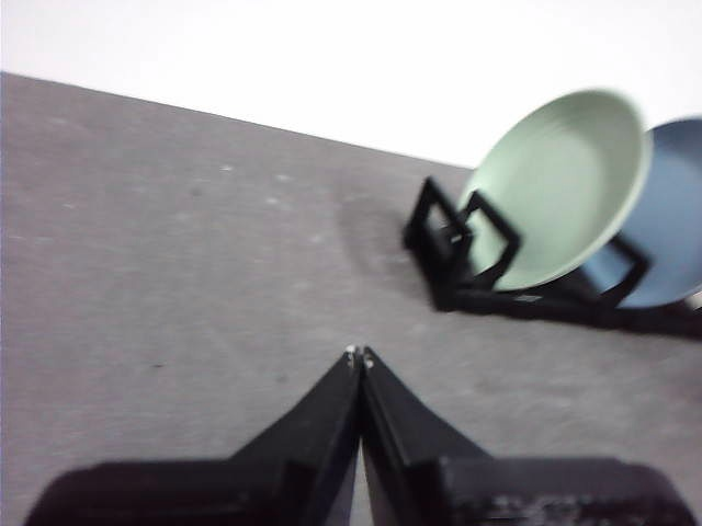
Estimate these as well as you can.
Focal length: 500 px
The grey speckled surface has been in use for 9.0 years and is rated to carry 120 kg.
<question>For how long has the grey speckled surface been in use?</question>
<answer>The grey speckled surface has been in use for 9.0 years.</answer>
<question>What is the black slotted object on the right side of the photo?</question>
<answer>A plate rack</answer>
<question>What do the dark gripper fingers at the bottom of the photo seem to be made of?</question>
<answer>Black plastic</answer>
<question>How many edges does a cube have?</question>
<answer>Twelve</answer>
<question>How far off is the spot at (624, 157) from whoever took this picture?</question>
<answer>41.3 centimetres</answer>
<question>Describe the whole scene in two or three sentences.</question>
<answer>A black rack on the right holds a pale green plate and a blue plate on a speckled grey surface. The background beyond the surface is plain and white. Two dark gripper fingers come together at the bottom of the view.</answer>
